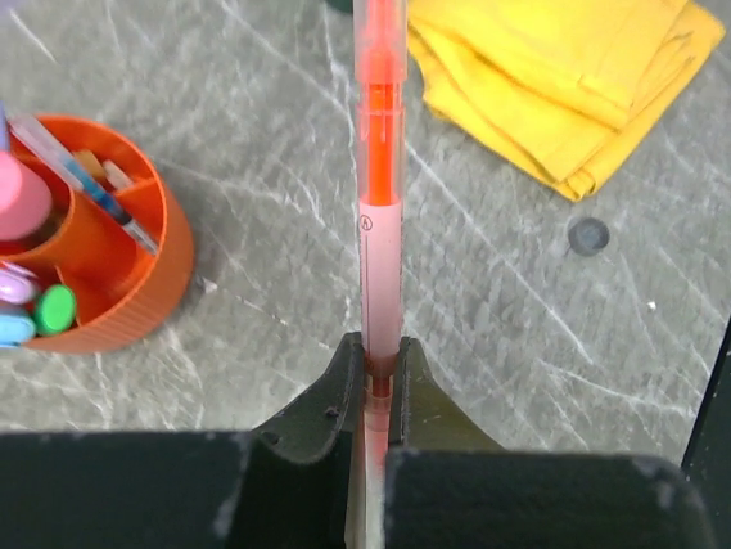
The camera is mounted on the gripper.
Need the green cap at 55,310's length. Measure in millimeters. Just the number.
26

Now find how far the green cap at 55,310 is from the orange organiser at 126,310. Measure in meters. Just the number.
0.041

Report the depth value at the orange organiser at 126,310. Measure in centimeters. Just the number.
31.0

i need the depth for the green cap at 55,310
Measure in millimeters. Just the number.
272

